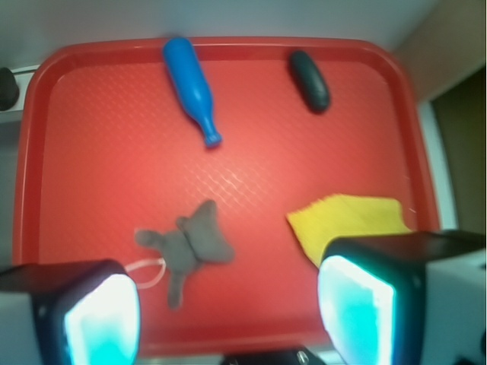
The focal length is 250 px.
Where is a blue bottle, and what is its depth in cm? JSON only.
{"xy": [190, 83], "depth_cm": 23.3}
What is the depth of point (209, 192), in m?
0.243
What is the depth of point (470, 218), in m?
0.245
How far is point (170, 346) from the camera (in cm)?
21.0
